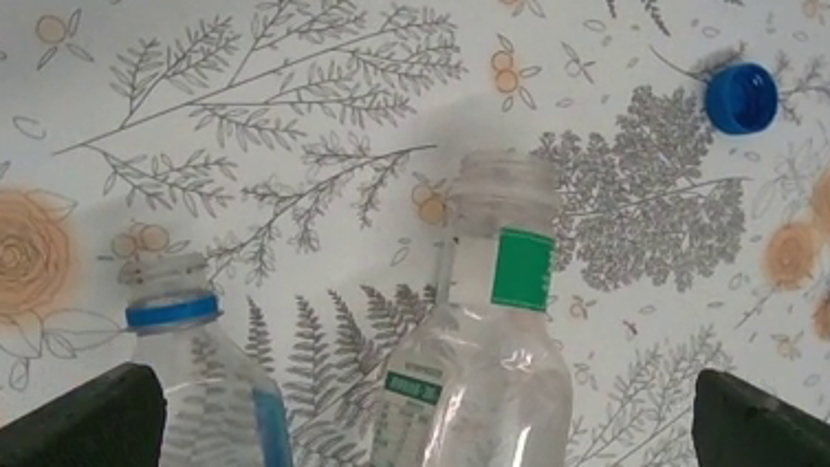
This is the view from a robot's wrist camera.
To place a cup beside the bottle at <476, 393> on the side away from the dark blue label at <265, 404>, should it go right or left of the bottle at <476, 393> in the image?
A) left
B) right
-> B
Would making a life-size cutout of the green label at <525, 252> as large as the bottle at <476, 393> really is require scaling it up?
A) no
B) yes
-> B
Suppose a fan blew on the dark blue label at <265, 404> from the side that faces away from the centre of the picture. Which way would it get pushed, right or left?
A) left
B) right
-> B
